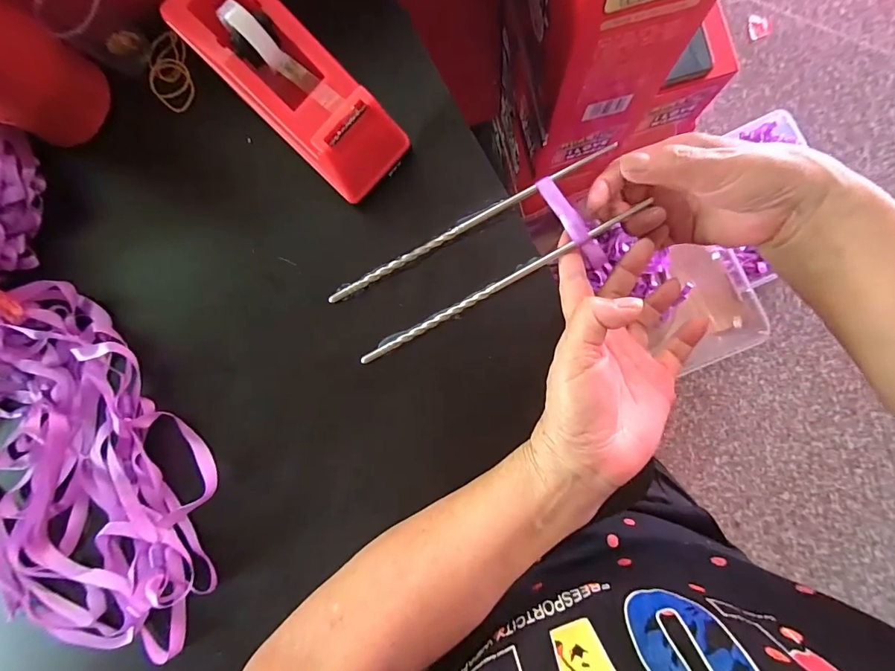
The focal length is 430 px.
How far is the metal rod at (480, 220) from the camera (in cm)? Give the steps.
Endpoints: (328, 302), (614, 143)
Real size ≈ 22.8 cm
Apparent size = √((614 − 328)² + (302 − 143)²) = 327 px
Distance from the camera = focal length × real size / apparent size = 430 × 22.8 / 327 = 30.0 cm
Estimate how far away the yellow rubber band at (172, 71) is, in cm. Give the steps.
Endpoints: (162, 33), (181, 113)
Real size ≈ 6.4 cm
Apparent size = √((181 − 162)² + (113 − 33)²) = 82 px
Distance from the camera = focal length × real size / apparent size = 430 × 6.4 / 82 = 33.6 cm
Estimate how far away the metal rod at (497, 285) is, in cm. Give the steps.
Endpoints: (360, 361), (652, 200)
Real size ≈ 22.9 cm
Apparent size = √((652 − 360)² + (361 − 200)²) = 333 px
Distance from the camera = focal length × real size / apparent size = 430 × 22.9 / 333 = 29.6 cm
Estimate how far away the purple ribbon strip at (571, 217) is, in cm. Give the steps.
Endpoints: (542, 178), (602, 266)
Real size ≈ 7.2 cm
Apparent size = √((602 − 542)² + (266 − 178)²) = 107 px
Distance from the camera = focal length × real size / apparent size = 430 × 7.2 / 107 = 28.9 cm
